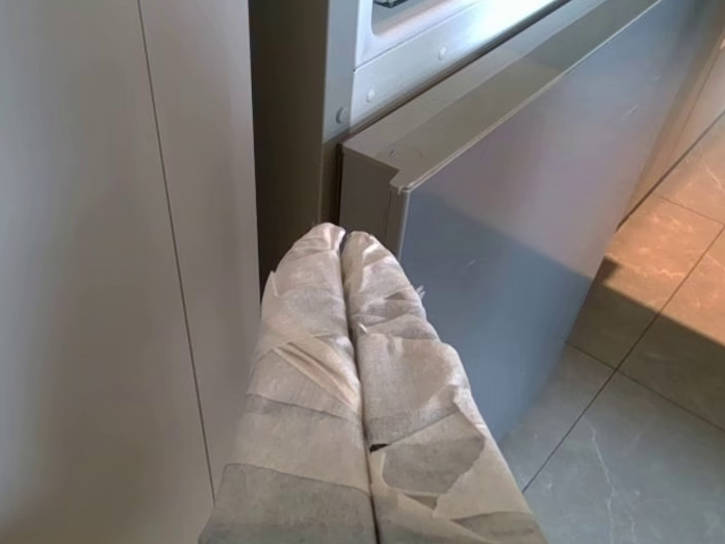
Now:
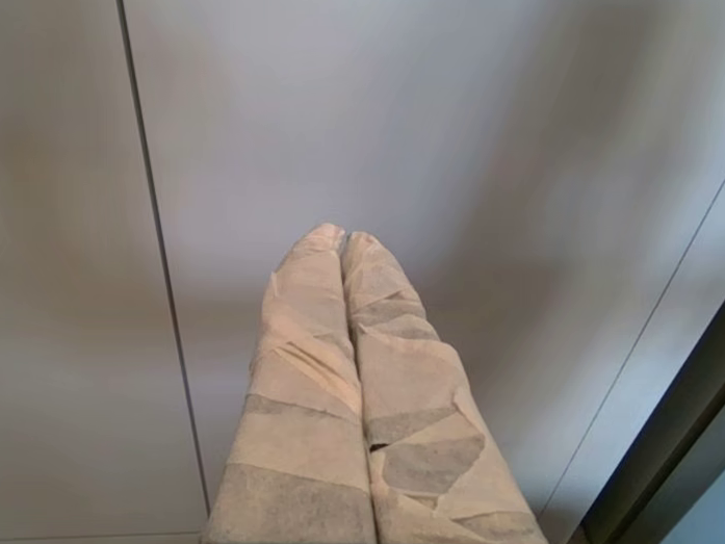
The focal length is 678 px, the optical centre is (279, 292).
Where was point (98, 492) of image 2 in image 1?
out of view
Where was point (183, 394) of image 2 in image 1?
out of view
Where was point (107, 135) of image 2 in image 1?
out of view
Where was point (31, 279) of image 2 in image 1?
out of view
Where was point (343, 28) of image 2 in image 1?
out of view
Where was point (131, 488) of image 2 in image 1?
out of view
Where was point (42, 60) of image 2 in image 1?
out of view
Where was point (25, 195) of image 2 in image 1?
out of view
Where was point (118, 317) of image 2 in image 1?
out of view
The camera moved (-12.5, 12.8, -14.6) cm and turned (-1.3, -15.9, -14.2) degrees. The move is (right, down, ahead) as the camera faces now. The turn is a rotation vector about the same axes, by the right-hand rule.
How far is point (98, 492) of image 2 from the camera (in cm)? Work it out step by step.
In image 1: out of view, so can't triangulate
Depth ≈ 83.9 cm
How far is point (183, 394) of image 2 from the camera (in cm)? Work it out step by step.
In image 1: out of view, so can't triangulate
Depth ≈ 70.3 cm
